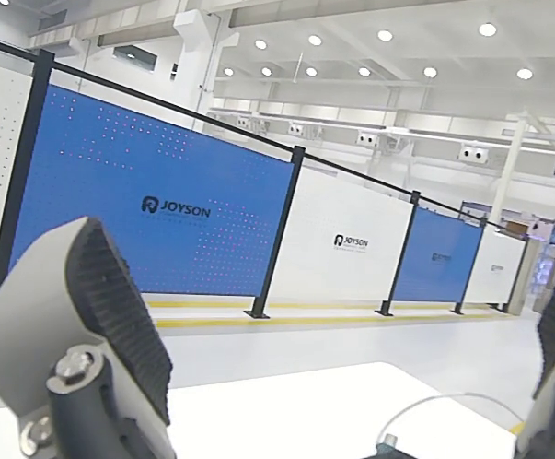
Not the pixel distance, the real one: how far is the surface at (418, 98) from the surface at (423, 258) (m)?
Approximately 4.87 m.
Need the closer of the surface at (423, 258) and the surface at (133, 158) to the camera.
The surface at (133, 158).
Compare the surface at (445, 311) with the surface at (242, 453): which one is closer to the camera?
The surface at (242, 453).
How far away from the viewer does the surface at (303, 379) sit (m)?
Approximately 0.76 m.
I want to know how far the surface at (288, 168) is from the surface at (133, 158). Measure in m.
Approximately 0.98 m.
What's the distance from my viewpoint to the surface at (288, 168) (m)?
Approximately 2.90 m.
